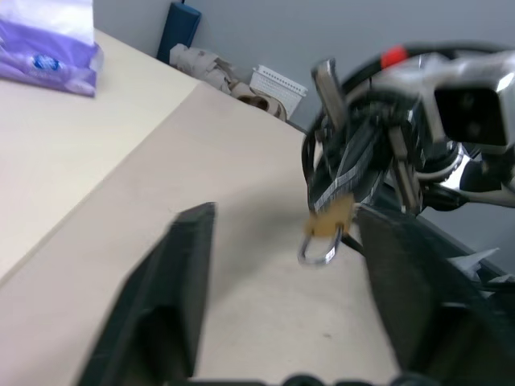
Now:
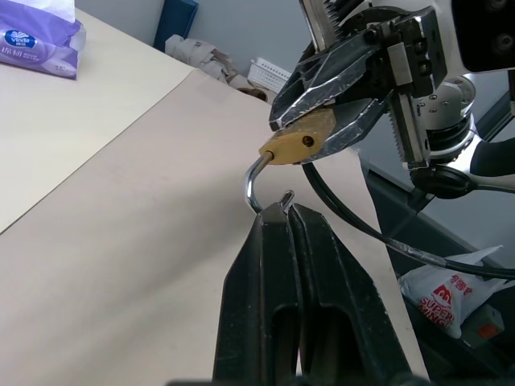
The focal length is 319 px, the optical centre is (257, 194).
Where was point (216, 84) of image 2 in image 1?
[220, 97]
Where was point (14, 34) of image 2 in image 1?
[40, 57]
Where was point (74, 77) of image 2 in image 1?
[92, 95]
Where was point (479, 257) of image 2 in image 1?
[477, 259]
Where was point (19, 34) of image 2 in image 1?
[45, 57]
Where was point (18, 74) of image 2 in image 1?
[44, 94]
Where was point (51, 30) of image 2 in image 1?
[72, 53]
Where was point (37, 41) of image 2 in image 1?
[60, 63]
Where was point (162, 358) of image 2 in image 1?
hidden
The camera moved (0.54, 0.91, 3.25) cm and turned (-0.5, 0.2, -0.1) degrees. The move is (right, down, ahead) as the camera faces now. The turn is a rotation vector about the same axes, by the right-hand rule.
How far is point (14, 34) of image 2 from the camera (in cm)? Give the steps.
In image 1: (40, 57)
Lens distortion: small
Corrected for the turn = (40, 57) rotated by (0.5, -0.2, 0.1) degrees = (38, 53)
Shift in x = 38 - 14 = 24 px
Pixels from centre = 38 - 257 = -219 px
Depth = (focal length * move right - pixels from centre * move ahead) / shift = (319 * 0.54 - (-219) * 3.25) / 24 = (172.26 - (-711.75)) / 24 = 884.01 / 24 = 36.8 cm
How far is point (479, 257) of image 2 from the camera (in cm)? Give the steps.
In image 1: (477, 259)
Lens distortion: small
Corrected for the turn = (477, 259) rotated by (0.5, -0.2, 0.1) degrees = (475, 256)
Shift in x = 475 - 479 = -4 px, too small to triangulate
Depth by eye: about 81.2 cm
